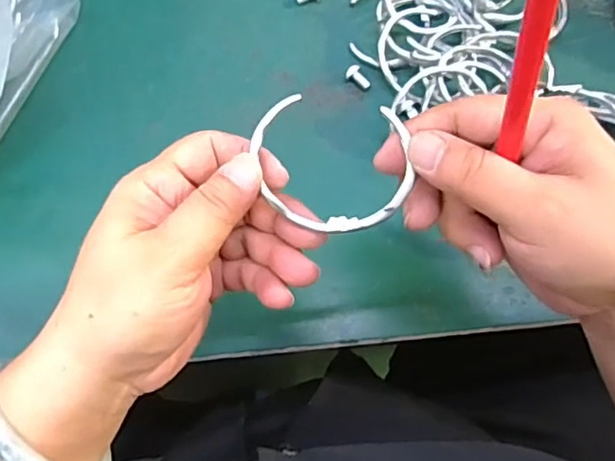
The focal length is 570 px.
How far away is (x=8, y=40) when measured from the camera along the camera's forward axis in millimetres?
349

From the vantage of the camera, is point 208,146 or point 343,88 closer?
point 208,146

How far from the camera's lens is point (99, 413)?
227 millimetres

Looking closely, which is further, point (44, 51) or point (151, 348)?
point (44, 51)

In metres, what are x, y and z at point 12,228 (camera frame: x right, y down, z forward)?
(-0.183, -0.001, 0.346)

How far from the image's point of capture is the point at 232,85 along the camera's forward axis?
1.238ft

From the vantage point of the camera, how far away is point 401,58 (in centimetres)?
37.1

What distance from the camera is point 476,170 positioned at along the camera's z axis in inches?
8.49

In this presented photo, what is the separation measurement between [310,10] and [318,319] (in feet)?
0.706

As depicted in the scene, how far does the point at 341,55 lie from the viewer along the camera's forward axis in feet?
1.256

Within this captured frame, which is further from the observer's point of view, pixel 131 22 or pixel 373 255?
pixel 131 22

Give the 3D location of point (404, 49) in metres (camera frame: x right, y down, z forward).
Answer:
(0.064, -0.119, 0.371)

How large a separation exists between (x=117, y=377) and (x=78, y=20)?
276mm

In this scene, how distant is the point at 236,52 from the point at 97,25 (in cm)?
10.2

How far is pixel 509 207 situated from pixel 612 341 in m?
0.078

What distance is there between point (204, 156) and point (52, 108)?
0.190 m

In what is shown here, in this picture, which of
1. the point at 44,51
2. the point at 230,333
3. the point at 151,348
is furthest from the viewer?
the point at 44,51

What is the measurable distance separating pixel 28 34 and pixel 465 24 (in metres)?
0.289

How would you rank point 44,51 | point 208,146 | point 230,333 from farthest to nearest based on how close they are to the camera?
point 44,51 → point 230,333 → point 208,146

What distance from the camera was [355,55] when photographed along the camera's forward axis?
15.01 inches

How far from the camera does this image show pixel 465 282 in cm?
34.2

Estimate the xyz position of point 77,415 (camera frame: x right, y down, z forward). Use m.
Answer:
(-0.087, 0.069, 0.219)

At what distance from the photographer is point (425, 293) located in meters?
0.344
